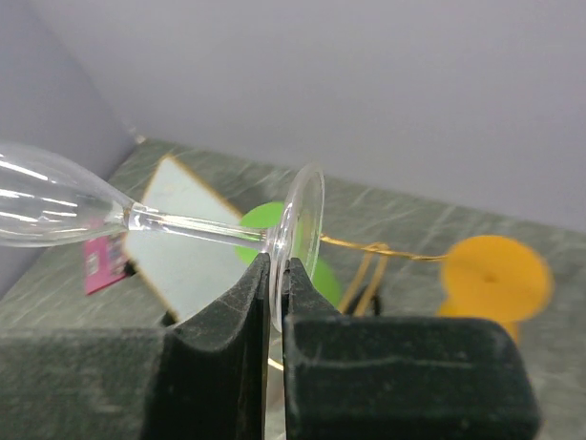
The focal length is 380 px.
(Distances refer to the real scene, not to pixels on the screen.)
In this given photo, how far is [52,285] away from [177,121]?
0.436 m

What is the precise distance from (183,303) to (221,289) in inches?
3.50

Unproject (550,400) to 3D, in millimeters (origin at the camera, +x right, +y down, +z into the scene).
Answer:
(317, 222, 456)

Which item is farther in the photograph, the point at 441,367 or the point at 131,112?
the point at 131,112

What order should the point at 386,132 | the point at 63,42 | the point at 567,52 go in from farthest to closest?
the point at 63,42 → the point at 386,132 → the point at 567,52

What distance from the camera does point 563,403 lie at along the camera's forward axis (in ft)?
1.479

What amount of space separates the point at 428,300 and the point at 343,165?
11.33 inches

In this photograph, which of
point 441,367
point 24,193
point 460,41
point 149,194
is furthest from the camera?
point 149,194

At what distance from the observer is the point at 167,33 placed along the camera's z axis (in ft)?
2.085

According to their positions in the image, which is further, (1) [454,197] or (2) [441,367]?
(1) [454,197]

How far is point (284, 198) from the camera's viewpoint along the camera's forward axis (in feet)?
2.474

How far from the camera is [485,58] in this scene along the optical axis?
0.423 meters

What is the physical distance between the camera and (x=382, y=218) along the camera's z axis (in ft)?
2.194

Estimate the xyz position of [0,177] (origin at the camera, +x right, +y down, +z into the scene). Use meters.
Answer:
(-0.131, -0.019, 0.167)

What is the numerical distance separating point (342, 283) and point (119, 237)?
0.483 m

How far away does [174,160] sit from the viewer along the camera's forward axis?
674mm

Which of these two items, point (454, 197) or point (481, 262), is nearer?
point (481, 262)

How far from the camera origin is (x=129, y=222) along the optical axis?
17.8cm

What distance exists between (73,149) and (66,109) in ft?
0.298

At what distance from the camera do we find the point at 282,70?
0.584 meters

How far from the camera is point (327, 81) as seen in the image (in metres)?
0.562

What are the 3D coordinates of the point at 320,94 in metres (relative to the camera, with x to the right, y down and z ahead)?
(0.043, -0.198, 0.592)

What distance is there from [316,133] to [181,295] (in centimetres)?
36.2
